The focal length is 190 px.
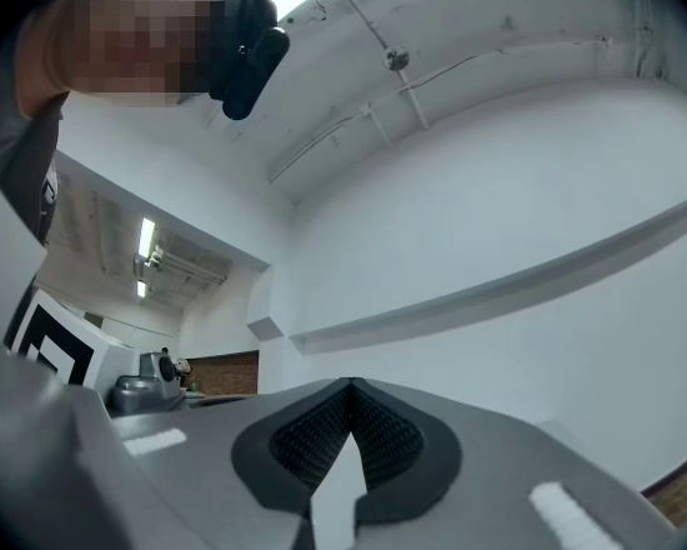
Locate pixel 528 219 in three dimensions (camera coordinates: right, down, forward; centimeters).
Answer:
(93.4, -30.1, 69.2)

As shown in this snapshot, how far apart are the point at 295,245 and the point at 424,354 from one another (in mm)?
1519

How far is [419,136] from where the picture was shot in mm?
1430

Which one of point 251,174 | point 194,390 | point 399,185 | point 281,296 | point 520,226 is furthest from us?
point 194,390

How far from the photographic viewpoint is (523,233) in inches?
27.33

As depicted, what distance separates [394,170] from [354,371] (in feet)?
5.20

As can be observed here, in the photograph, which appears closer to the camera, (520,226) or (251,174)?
(520,226)

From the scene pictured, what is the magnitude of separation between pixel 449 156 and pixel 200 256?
390.1cm

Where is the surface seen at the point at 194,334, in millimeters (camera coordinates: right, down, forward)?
(-3256, 1231, 3438)

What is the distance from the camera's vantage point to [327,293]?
136.0 centimetres

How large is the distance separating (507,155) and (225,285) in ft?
12.63

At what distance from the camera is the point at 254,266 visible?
1707mm

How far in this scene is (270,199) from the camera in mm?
1923

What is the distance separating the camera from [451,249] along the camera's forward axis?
0.92 meters

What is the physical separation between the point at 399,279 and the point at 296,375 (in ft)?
3.55

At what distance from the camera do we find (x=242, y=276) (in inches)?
102.85

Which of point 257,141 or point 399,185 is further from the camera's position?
point 257,141

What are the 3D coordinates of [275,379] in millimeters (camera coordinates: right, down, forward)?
(-546, 810, 1328)

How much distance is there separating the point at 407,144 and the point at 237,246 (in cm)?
172.2

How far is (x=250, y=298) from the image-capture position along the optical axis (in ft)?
5.62

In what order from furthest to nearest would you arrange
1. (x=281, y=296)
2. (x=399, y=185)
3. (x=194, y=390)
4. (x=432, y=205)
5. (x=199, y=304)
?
(x=199, y=304) → (x=194, y=390) → (x=281, y=296) → (x=399, y=185) → (x=432, y=205)

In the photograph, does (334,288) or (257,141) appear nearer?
(334,288)

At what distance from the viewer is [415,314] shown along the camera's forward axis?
1.07m
